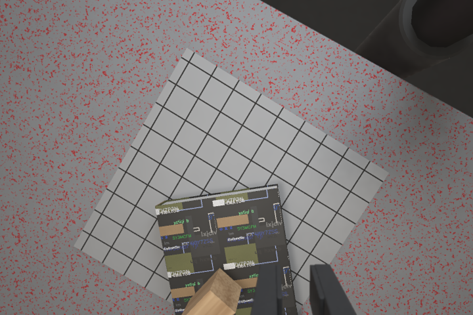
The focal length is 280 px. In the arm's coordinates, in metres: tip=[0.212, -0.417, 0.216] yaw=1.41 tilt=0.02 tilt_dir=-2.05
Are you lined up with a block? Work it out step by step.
Block: at (215, 296)
Going straight down, the gripper lands at: (283, 187)
Error right in the picture: about -0.068 m
Error up in the picture: about -0.094 m
Picture right, in the arm's axes = (cos(yaw), sin(yaw)) = (cos(1.41), sin(1.41)) = (0.160, 0.987)
Picture up, in the arm's axes = (-sin(yaw), cos(yaw)) = (-0.987, 0.160)
Move = error right * picture right + error up * picture up = -0.068 * (0.160, 0.987) + (-0.094) * (-0.987, 0.160) = (0.082, -0.082) m
Target = tip + move = (0.212, -0.417) + (0.082, -0.082) = (0.294, -0.499) m
Length of the move = sqrt(0.082^2 + (-0.082)^2) = 0.116 m
Lined up (within 0.02 m)? 0.116 >= 0.02, so no
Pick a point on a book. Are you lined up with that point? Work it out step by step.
Book: at (225, 243)
Going straight down, the gripper lands at: (283, 187)
Error right in the picture: about -0.066 m
Error up in the picture: about -0.059 m
Picture right, in the arm's axes = (cos(yaw), sin(yaw)) = (cos(1.41), sin(1.41)) = (0.160, 0.987)
Picture up, in the arm's axes = (-sin(yaw), cos(yaw)) = (-0.987, 0.160)
Move = error right * picture right + error up * picture up = -0.066 * (0.160, 0.987) + (-0.059) * (-0.987, 0.160) = (0.048, -0.075) m
Target = tip + move = (0.212, -0.417) + (0.048, -0.075) = (0.260, -0.492) m
Length of the move = sqrt(0.048^2 + (-0.075)^2) = 0.089 m
Lined up (within 0.02 m)? 0.089 >= 0.02, so no
